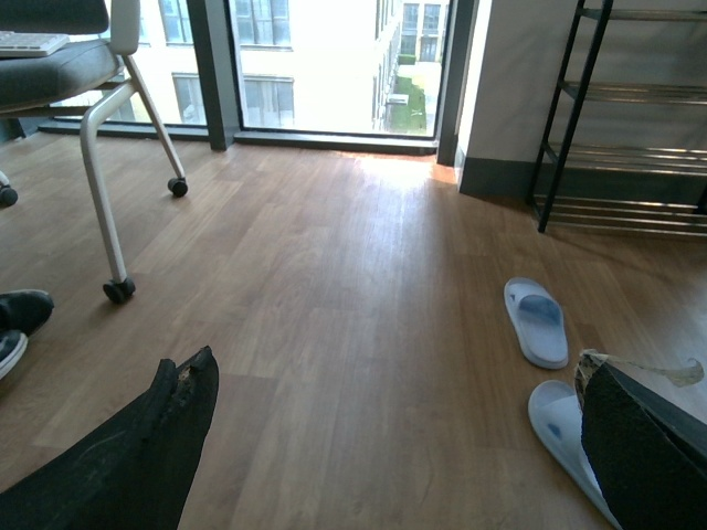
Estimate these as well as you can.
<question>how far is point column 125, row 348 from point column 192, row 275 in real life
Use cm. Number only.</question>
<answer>24.4</answer>
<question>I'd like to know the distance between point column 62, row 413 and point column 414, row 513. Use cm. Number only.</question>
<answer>55.9</answer>
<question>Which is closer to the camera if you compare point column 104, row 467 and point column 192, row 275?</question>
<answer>point column 104, row 467</answer>
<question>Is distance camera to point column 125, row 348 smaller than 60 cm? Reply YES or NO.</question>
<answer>NO</answer>
